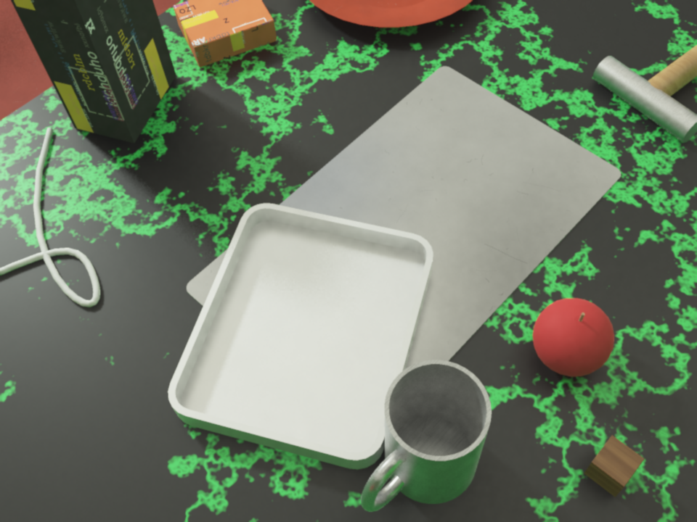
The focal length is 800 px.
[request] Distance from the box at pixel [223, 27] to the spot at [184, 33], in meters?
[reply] ~0.054 metres
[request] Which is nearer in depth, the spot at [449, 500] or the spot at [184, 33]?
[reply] The nearer one is the spot at [449, 500].
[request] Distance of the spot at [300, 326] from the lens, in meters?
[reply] About 0.667 metres.
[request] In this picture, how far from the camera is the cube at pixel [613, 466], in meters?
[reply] Somewhere near 0.571 metres.
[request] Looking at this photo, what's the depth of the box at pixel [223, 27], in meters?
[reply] I'd estimate 0.827 metres.
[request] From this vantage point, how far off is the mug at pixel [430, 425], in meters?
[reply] Approximately 0.617 metres.
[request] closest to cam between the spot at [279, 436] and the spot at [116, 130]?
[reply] The spot at [279, 436].
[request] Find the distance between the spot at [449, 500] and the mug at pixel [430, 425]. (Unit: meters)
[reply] About 0.058 metres, straight-line.
